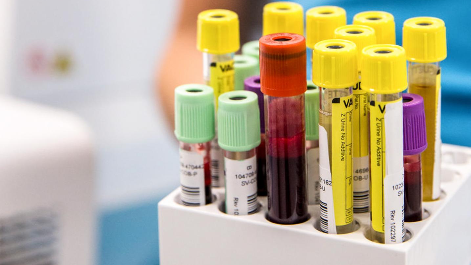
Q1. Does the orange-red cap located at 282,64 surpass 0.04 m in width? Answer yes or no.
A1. No.

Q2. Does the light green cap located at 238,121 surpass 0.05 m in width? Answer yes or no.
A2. No.

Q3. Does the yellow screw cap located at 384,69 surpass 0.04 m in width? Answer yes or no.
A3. No.

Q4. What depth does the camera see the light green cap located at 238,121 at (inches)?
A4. 17.9 in.

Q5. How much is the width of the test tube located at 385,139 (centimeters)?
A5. 1.3 cm.

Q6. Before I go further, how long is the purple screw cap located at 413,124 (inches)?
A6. 1.0 in.

